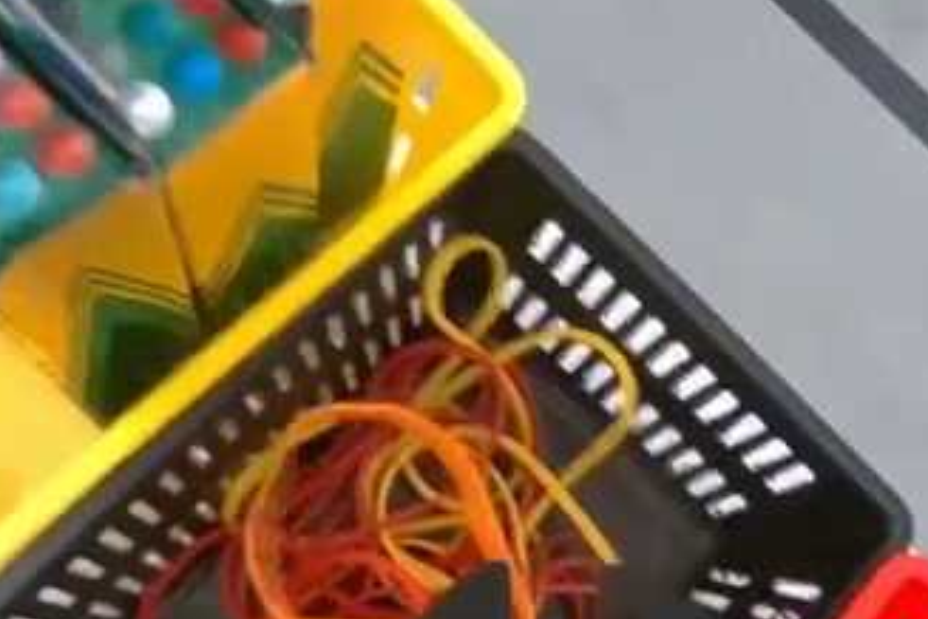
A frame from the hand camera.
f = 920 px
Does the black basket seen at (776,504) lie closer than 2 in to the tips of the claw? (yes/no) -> No
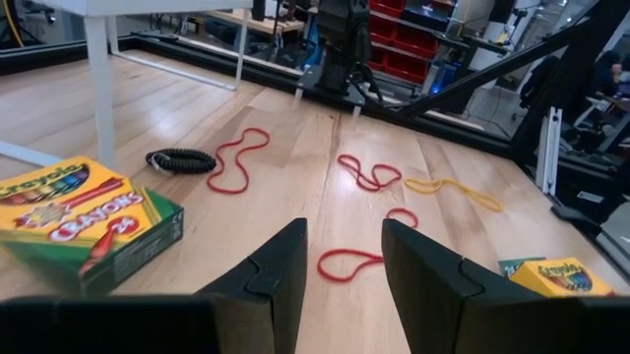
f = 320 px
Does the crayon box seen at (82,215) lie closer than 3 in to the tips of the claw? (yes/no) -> No
